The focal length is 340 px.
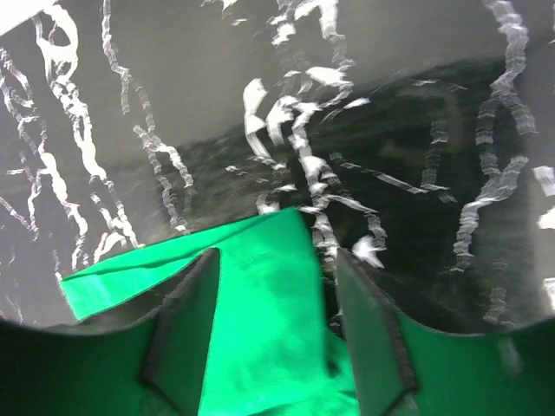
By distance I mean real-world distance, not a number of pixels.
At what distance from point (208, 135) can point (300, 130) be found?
0.045 metres

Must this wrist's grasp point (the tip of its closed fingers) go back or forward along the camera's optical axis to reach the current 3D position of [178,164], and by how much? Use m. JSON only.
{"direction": "forward", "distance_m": 0.019}

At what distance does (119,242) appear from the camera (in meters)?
0.195

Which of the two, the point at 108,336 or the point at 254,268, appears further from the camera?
the point at 254,268

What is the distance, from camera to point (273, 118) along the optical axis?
0.146m

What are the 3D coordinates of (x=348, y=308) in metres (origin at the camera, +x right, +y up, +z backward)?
(0.024, -0.035, -0.122)

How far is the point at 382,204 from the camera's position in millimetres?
140

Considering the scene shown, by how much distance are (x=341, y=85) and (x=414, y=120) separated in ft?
0.103

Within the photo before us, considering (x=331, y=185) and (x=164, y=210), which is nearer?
(x=331, y=185)

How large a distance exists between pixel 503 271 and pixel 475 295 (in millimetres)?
14

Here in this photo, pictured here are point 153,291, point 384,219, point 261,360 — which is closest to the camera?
point 153,291

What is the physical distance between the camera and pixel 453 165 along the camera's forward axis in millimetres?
127

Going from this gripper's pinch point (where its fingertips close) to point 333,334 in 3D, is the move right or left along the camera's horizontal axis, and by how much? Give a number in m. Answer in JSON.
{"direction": "right", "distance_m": 0.026}

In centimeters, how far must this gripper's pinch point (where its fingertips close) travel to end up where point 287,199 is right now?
2.6

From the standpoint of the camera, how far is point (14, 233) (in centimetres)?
22.6

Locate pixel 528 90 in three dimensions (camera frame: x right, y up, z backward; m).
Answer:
(0.084, 0.041, -0.114)

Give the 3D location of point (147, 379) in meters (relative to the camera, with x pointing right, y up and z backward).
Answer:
(-0.027, -0.034, -0.068)

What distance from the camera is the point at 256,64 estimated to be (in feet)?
0.470

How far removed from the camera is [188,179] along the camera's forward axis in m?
0.169

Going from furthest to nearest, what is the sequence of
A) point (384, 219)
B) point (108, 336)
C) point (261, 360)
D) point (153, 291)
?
1. point (261, 360)
2. point (384, 219)
3. point (153, 291)
4. point (108, 336)

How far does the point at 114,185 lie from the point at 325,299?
0.422ft

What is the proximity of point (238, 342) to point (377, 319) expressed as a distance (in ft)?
0.335

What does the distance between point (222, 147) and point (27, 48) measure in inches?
5.05

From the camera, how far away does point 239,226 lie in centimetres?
16.3

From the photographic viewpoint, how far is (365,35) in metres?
0.127

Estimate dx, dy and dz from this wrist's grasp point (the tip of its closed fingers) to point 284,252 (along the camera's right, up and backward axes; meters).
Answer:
(0.003, 0.001, -0.003)

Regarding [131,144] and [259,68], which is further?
[131,144]
